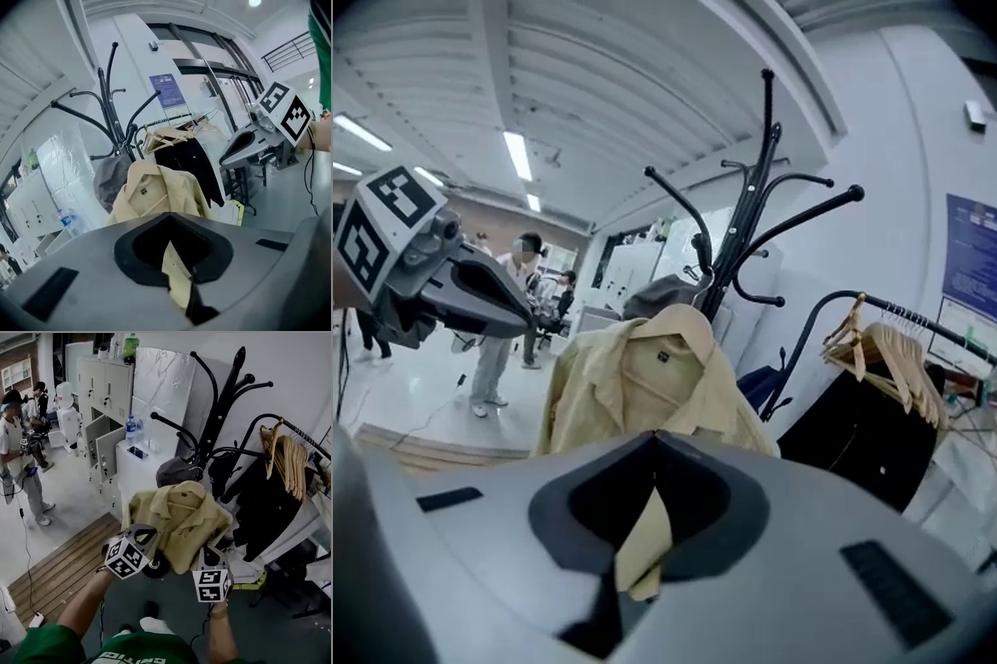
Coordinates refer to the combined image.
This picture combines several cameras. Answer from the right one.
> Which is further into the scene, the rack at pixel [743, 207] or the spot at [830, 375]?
the spot at [830, 375]
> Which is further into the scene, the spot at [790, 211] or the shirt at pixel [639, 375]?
the spot at [790, 211]
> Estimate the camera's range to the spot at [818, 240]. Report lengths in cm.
70.5 centimetres
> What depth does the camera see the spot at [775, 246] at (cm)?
73.2 centimetres
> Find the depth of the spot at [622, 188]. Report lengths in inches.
97.1 inches
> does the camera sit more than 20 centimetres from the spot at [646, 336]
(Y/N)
Y
